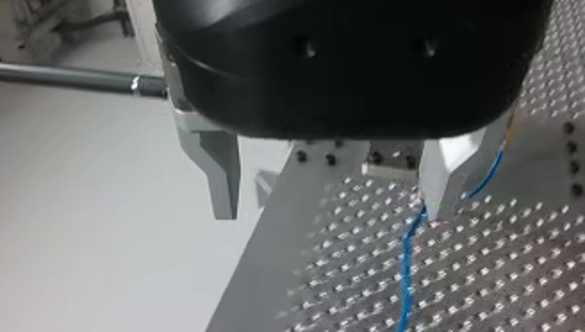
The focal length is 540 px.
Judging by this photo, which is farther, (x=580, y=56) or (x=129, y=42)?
(x=129, y=42)

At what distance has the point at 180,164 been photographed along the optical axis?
167.9 cm

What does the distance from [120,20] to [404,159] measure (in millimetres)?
2026

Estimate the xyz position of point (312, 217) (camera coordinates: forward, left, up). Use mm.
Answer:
(460, -17, -43)

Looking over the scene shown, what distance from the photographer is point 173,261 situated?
1.393 meters

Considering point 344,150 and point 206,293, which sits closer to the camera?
point 344,150

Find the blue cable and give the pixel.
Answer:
(406, 293)

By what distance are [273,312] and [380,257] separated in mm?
94

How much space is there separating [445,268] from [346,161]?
0.487ft

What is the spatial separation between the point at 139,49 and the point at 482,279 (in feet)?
6.237

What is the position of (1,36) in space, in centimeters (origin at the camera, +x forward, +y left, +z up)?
(250.4, 134.0, 59.4)

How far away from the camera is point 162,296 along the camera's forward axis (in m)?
1.309

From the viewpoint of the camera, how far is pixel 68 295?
1.333m

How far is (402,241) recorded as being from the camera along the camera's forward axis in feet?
1.417

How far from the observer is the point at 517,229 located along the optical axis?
43.2 centimetres

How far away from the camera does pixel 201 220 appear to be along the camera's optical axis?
1.499 m

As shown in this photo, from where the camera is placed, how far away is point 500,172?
1.595 feet
